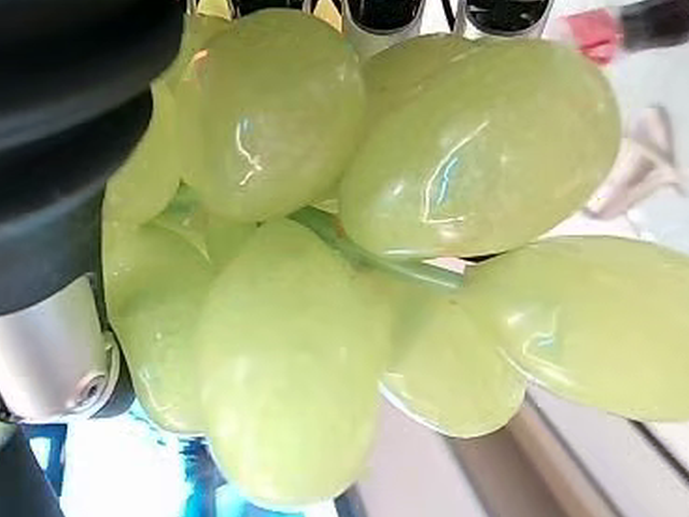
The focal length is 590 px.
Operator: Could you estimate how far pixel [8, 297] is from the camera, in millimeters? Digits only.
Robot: 67
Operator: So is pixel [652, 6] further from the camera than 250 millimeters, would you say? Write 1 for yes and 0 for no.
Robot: 1
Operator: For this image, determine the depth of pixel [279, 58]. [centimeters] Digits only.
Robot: 9.2
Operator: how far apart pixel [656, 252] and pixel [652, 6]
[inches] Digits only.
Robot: 24.5
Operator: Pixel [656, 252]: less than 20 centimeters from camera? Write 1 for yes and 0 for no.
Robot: 1
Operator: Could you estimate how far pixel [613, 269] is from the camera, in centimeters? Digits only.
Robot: 8.7
